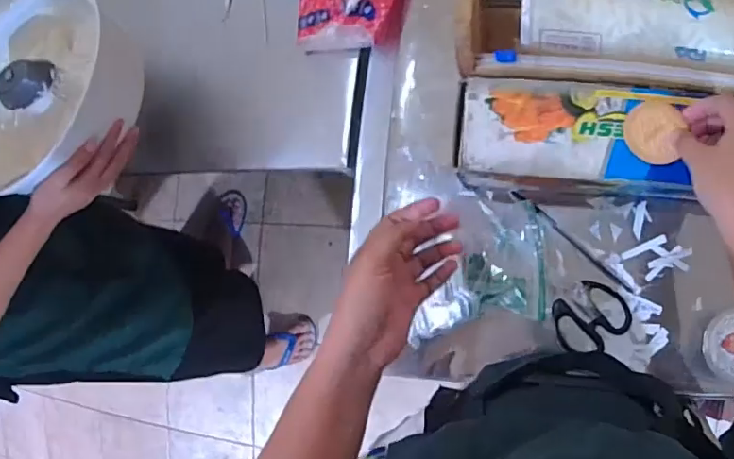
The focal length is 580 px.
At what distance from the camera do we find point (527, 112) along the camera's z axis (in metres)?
0.512

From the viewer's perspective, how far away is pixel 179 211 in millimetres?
1624

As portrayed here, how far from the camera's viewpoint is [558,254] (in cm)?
58.2

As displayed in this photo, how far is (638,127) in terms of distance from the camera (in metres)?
0.472

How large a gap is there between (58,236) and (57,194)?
21.3 cm

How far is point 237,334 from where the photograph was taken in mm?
1237

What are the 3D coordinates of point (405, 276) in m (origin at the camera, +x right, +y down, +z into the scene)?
(0.032, 0.039, 0.482)

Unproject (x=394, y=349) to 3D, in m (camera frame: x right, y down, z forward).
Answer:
(0.020, 0.092, 0.440)

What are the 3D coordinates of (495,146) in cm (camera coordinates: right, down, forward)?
(11.4, -7.6, 51.5)

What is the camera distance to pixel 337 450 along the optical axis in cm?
41.1

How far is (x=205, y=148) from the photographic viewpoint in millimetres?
819

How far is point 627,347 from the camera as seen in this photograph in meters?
0.537

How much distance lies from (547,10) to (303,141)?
0.345 m

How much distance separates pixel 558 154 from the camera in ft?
1.641
